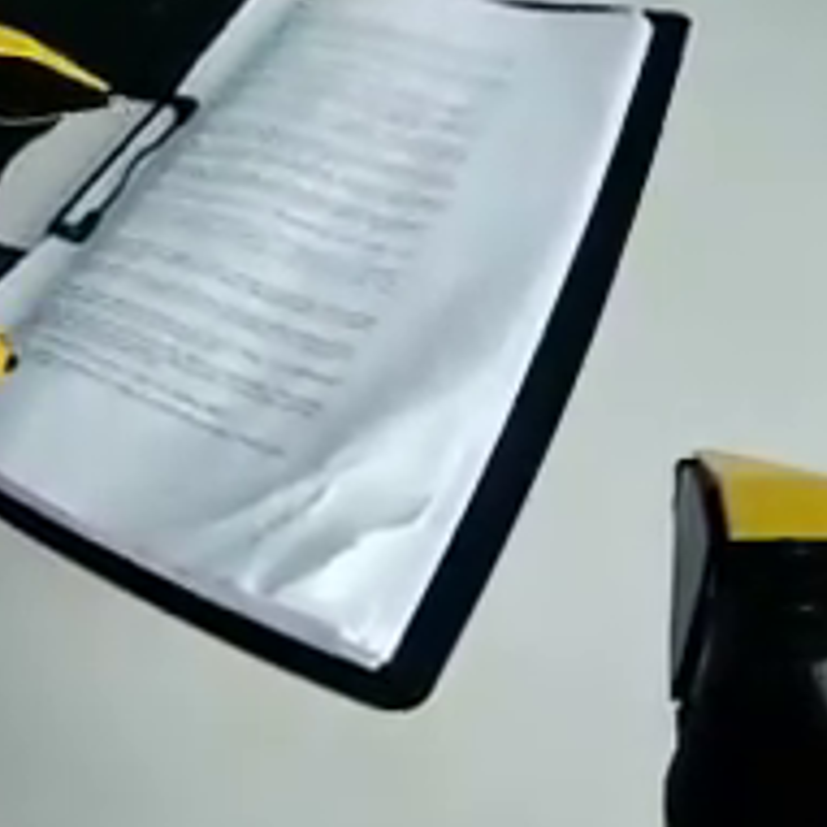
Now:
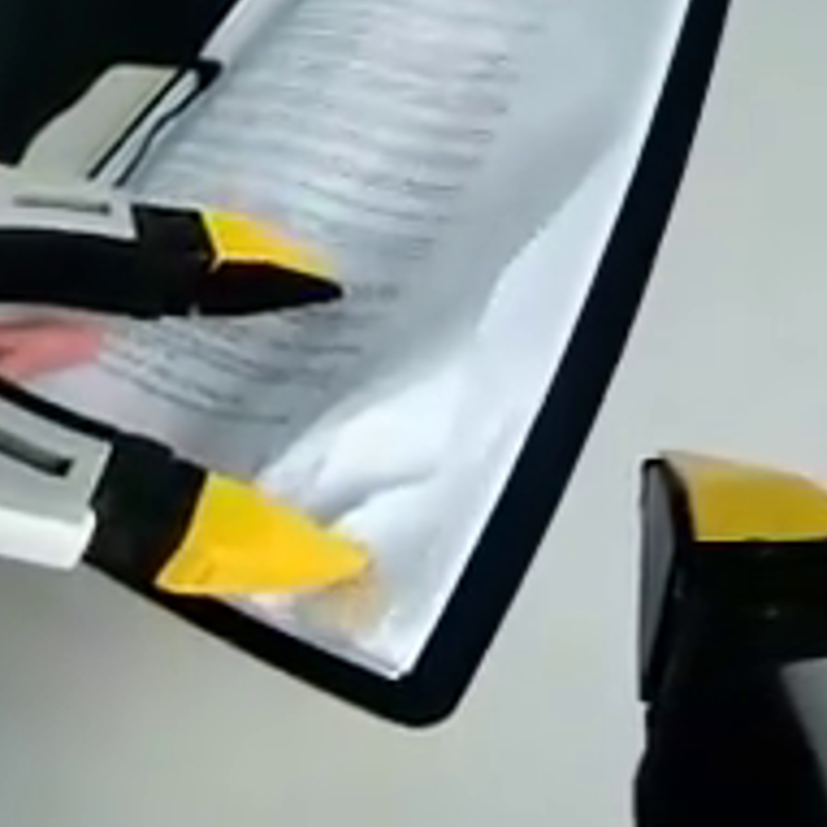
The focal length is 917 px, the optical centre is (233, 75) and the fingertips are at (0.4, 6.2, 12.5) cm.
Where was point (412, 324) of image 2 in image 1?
[381, 353]
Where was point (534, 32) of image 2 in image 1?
[498, 88]
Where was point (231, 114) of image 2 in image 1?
[209, 149]
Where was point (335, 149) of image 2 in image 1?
[309, 185]
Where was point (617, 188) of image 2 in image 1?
[571, 237]
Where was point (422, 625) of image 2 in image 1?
[397, 620]
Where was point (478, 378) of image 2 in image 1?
[444, 409]
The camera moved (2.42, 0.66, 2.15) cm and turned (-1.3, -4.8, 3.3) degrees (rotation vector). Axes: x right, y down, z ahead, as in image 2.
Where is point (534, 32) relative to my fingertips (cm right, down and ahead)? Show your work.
Same point in image 1: (498, 88)
Lens distortion: too large to triangulate
Depth ≈ 34.1 cm
Right of the camera ≈ 11.6 cm
Down from the camera ≈ -1.6 cm
From the fingertips = (right, down, depth) - fingertips = (11.6, -1.6, 34.1) - (0.4, 6.2, 12.5) = (11.2, -7.8, 21.6) cm
Is that point where the fingertips would close? no
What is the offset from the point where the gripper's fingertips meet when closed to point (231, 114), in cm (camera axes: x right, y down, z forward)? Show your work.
Same point in image 1: (209, 149)
Lens distortion: small
Without the rotation = (209, 149) rotated by (1.3, 4.8, -3.3) degrees = (290, 127)
Disparity in x = 290 - 231 = 59 px
Pixels from centre = 290 - 233 = 57 px
Depth = (focal length × move right - pixels from centre × move ahead) / disparity = (917 × 2.42 - 57 × 2.15) / 59 = (2219.14 - 122.55) / 59 = 2096.59 / 59 = 35.5 cm
Right of the camera = (x - centre x) × depth / focal length = (231 - 233) × 35.5 / 917 = -0.1 cm
Down from the camera = (y - centre y) × depth / focal length = (114 - 75) × 35.5 / 917 = 1.5 cm
From the fingertips = (right, down, depth) - fingertips = (-0.1, 1.5, 35.5) - (0.4, 6.2, 12.5) = (-0.5, -4.7, 23.0) cm
Is that point where the fingertips would close? no
